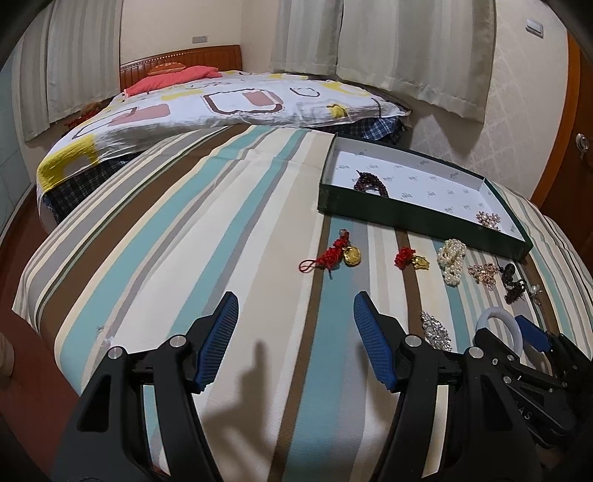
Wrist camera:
Question: Is pixel (x=105, y=227) or pixel (x=292, y=174) the nearer one?
Answer: pixel (x=105, y=227)

Question: Which is nearer in depth, pixel (x=326, y=364) or pixel (x=425, y=104)?
Answer: pixel (x=326, y=364)

Question: For pixel (x=310, y=316) and pixel (x=380, y=353), whose distance to the camera is larger?
Answer: pixel (x=310, y=316)

Question: Quick one: depth of pixel (x=269, y=212)?
Answer: 0.248 meters

Question: Distance between pixel (x=425, y=104) and pixel (x=269, y=212) please
Answer: 1.054 meters

